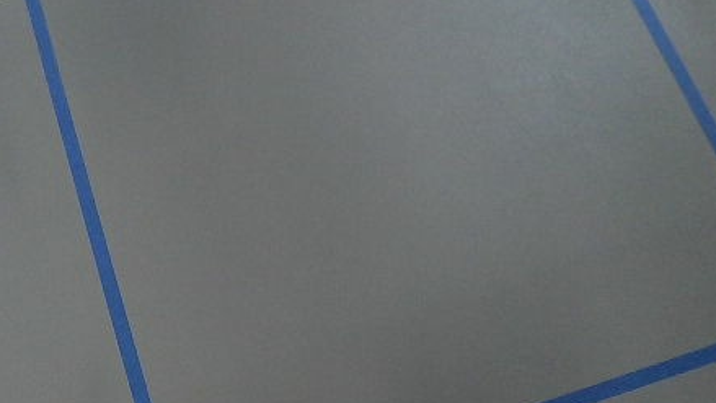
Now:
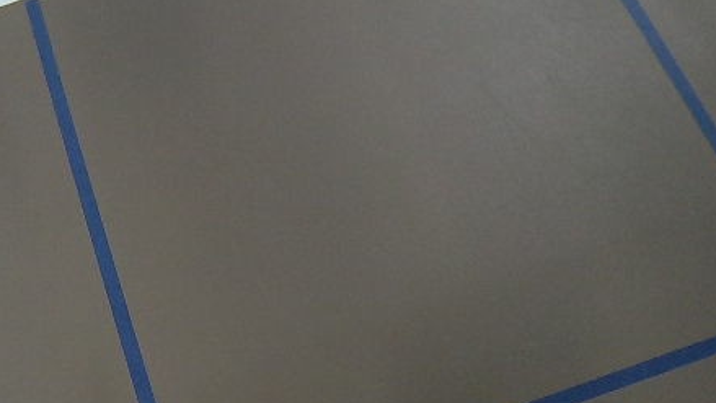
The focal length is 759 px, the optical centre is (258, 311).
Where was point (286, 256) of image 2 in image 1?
[283, 258]
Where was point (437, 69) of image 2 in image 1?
[440, 66]
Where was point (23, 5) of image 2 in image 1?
out of view
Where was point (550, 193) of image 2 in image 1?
[550, 197]
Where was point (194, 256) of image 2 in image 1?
[191, 256]
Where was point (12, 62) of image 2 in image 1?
[10, 54]
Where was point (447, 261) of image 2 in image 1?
[444, 265]
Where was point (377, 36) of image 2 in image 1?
[380, 31]
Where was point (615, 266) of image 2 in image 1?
[613, 273]
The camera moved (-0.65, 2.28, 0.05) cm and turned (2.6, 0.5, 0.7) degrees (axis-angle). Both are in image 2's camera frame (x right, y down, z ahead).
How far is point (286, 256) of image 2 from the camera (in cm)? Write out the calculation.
Match in image 1: (283, 258)
Lens distortion: small
Corrected for the turn = (283, 258) rotated by (-2.6, -0.5, -0.7) degrees = (276, 292)
Disparity in y = 292 − 256 = 36 px
Pixels from centre = 292 − 311 = -19 px
Depth = (focal length × move down − pixels from centre × move ahead) / disparity = (759 × 2.28 − (-19) × 0.05) / 36 = (1730.52 − (-0.95)) / 36 = 1731.47 / 36 = 48.1 cm
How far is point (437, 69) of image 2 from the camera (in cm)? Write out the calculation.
Match in image 1: (440, 66)
Lens distortion: small
Corrected for the turn = (440, 66) rotated by (-2.6, -0.5, -0.7) degrees = (428, 102)
Disparity in y = 102 − 69 = 33 px
Pixels from centre = 102 − 311 = -209 px
Depth = (focal length × move down − pixels from centre × move ahead) / disparity = (759 × 2.28 − (-209) × 0.05) / 33 = (1730.52 − (-10.45)) / 33 = 1740.97 / 33 = 52.8 cm
